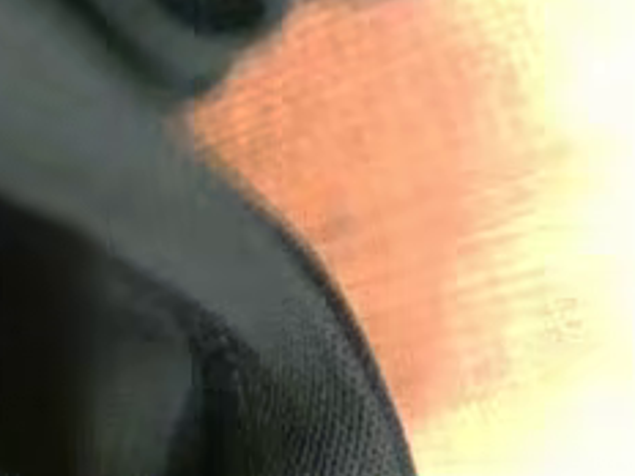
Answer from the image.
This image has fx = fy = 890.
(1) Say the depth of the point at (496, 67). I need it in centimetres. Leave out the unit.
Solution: 12.3
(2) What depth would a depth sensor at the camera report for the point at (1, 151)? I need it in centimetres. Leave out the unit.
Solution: 12.0
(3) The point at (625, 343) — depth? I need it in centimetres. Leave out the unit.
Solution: 13.5
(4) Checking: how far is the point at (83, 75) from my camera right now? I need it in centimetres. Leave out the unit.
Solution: 11.9
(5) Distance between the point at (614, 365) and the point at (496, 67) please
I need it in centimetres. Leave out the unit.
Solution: 4.5
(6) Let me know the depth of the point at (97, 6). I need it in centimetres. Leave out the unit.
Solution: 11.9
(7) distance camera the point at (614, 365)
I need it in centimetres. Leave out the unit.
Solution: 13.6
